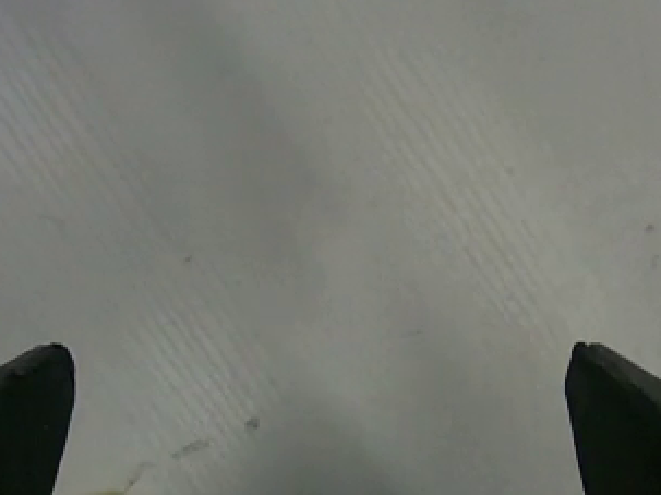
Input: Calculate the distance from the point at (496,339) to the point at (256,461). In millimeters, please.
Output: around 93 mm
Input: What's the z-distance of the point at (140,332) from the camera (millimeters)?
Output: around 285 mm
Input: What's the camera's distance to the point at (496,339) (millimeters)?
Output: around 296 mm
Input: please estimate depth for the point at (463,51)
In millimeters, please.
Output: around 275 mm
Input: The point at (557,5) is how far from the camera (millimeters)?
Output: around 275 mm
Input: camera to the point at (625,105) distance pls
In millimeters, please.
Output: around 283 mm
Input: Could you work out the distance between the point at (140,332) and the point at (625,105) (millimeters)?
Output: around 180 mm
